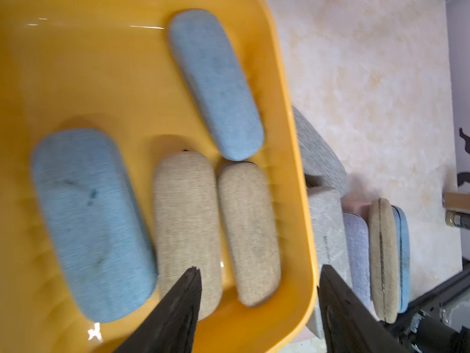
> What is the forward (approach-axis) distance from the jaw tips to the blue case at pixel (96, 230), in m?
0.062 m.
> What is the forward (approach-axis) distance from the jaw tips to the yellow tray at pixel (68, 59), in m?
0.148 m.
> Sideways and up-down adjustment to point the claw at the yellow tray, in m?
Left 0.175 m / up 0.086 m.
> How far is the blue case at pixel (96, 230) laterally from where the fingertips are, in m?
Left 0.129 m.
